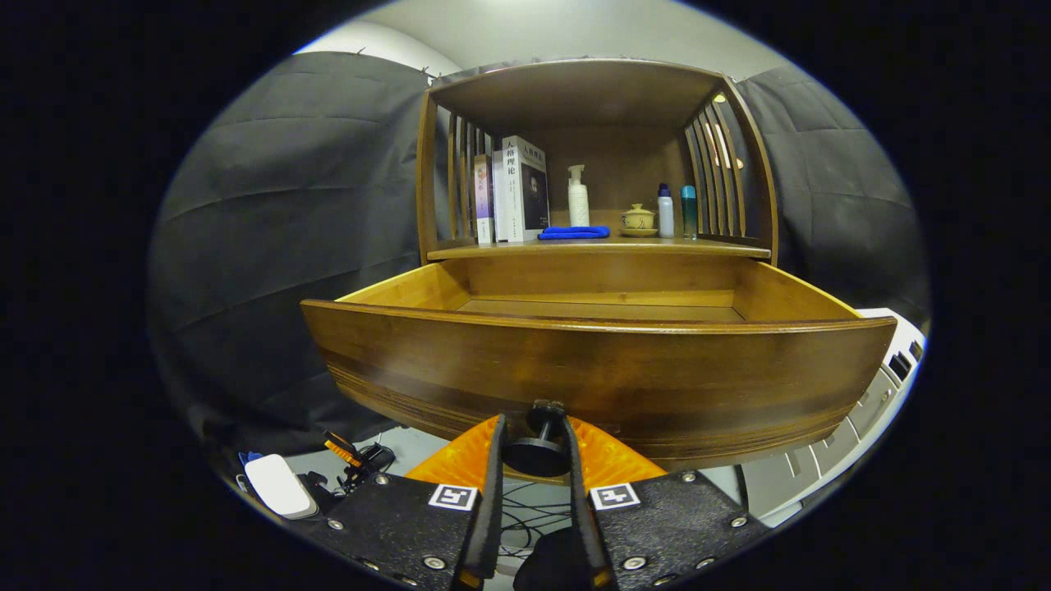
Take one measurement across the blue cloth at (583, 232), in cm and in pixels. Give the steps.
Actual size ~ 14.4 cm
Endpoints: (540, 234), (610, 231)
Size in the image = sqrt((610 - 540)**2 + (234 - 231)**2) = 70 px
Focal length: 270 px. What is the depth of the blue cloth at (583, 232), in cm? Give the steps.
Depth = focal length * actual size / size in the image = 270 * 14.4 / 70 = 55.5 cm
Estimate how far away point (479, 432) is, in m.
0.119
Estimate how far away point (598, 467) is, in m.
0.084
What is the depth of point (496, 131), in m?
0.578
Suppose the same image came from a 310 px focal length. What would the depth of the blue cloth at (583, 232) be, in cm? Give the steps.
Depth = focal length * actual size / size in the image = 310 * 14.4 / 70 = 63.8 cm
